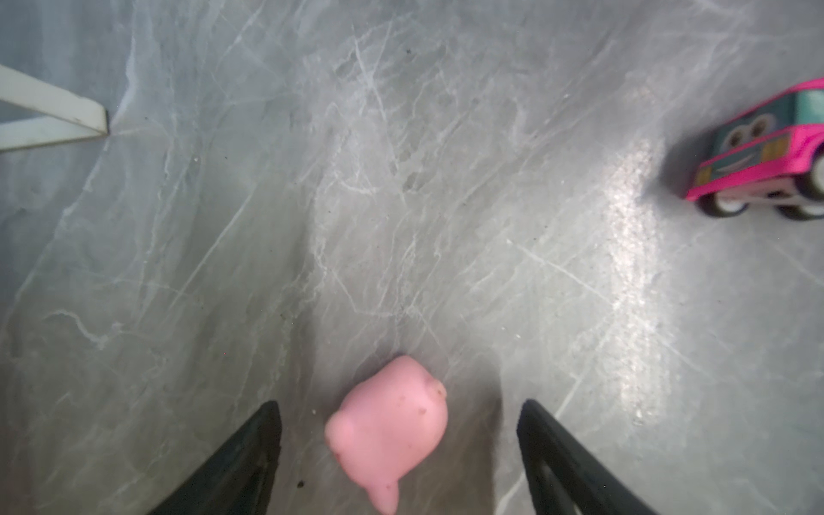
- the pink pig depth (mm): 93
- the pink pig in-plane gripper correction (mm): 4 left, 1 down
